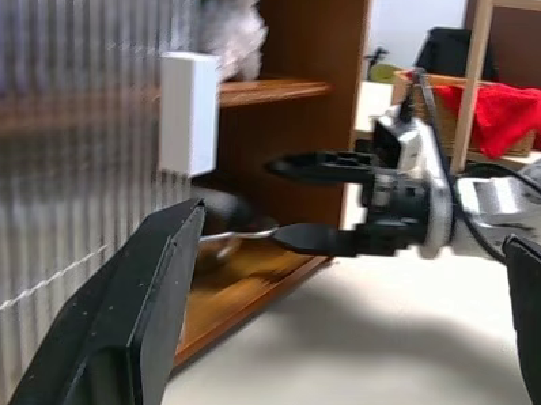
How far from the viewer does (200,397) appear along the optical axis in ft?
1.072

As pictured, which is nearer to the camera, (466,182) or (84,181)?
(84,181)

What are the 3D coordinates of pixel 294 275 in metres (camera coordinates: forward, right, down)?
(0.443, 0.020, 0.060)

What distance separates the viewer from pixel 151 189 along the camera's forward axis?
0.924 ft

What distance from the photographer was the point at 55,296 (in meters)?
0.248

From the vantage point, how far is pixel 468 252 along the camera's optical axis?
372 mm

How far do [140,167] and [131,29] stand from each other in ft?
0.217

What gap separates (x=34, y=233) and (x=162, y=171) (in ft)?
0.242

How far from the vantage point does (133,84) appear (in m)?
0.258

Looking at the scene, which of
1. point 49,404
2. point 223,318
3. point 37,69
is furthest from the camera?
point 223,318

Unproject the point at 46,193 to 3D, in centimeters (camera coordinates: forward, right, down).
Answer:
(23.3, -9.3, -0.4)

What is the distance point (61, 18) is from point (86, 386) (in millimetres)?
189

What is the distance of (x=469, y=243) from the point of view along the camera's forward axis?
36.6 cm

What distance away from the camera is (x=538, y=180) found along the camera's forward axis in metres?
0.355

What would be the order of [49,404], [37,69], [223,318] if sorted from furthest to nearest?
[223,318]
[37,69]
[49,404]

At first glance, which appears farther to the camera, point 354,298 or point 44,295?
point 354,298

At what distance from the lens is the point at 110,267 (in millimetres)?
82

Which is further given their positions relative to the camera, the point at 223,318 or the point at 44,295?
the point at 223,318

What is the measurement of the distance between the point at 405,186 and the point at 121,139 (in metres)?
0.199

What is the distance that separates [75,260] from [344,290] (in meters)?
0.257

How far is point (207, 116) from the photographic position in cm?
27.8

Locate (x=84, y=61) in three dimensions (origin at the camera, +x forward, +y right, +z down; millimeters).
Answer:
(234, -78, -60)

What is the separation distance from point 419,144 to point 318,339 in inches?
6.53
